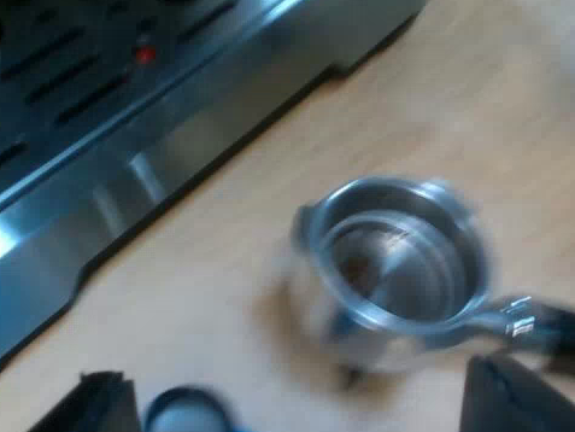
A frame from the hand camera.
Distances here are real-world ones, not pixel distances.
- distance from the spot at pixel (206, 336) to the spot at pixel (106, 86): 0.101 m
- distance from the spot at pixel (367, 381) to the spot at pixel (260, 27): 0.149 m
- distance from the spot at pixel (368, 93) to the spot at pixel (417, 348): 0.182 m
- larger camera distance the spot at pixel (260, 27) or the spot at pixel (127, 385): The spot at pixel (260, 27)
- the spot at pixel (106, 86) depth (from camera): 0.277 m
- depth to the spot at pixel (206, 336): 0.278 m
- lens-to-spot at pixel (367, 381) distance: 0.271 m
